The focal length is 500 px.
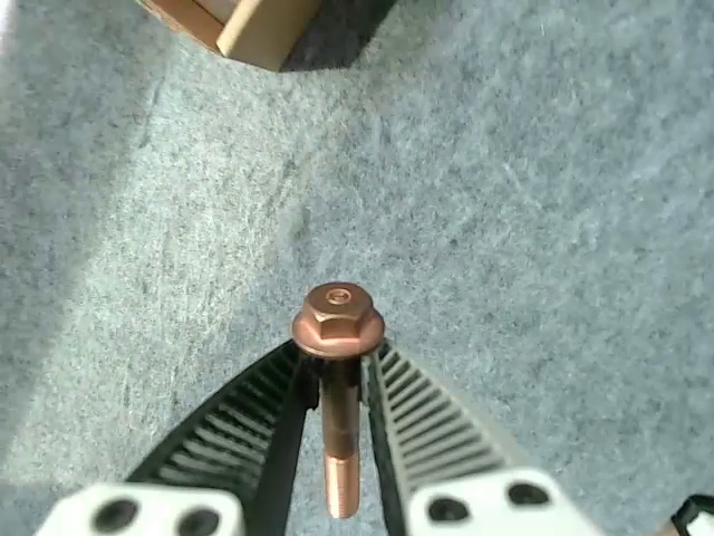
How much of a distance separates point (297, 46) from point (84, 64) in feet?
0.306

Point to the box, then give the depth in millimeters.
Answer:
[262,27], 158 millimeters

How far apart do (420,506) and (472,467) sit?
0.014 metres

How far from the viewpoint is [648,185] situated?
0.612 feet

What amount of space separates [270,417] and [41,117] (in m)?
0.198

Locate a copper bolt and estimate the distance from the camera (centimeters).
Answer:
(337,324), 11.3 centimeters

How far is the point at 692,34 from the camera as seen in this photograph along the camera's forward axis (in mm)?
171

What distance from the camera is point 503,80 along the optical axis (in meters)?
0.185

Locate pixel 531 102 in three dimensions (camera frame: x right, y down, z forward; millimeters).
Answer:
(64, -61, 186)

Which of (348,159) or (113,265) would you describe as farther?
(113,265)

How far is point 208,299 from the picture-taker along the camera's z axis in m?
0.232

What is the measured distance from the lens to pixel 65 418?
0.874 feet

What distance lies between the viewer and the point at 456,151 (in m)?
0.195

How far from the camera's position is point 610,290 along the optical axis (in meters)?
0.199

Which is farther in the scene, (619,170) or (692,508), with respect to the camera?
(692,508)

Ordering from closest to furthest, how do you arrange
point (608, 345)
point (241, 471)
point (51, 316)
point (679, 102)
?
point (241, 471) < point (679, 102) < point (608, 345) < point (51, 316)

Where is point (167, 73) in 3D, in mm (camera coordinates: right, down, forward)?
(-77, -80, 207)

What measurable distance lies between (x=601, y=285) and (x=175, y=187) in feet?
0.596

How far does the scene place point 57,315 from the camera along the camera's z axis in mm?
250
